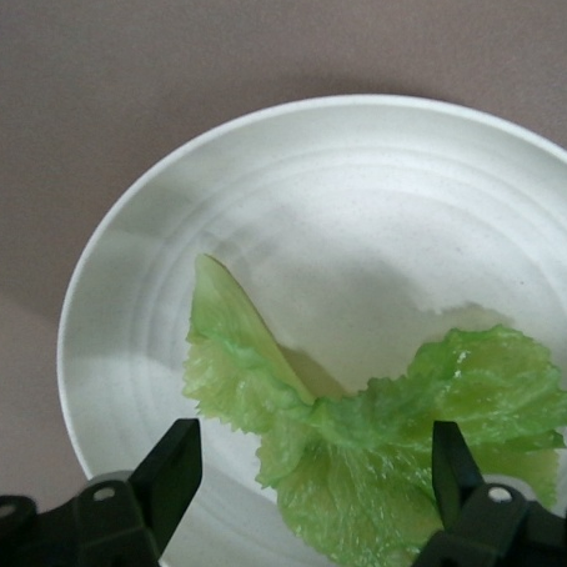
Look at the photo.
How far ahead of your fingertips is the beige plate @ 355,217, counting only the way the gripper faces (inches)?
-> 0.4 in.
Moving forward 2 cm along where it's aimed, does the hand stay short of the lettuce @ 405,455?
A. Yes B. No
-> B
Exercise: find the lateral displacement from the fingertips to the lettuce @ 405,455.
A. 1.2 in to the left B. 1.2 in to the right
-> B
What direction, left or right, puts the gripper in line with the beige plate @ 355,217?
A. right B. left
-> A
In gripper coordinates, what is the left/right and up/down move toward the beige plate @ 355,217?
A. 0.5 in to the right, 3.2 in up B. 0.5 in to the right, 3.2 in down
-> A
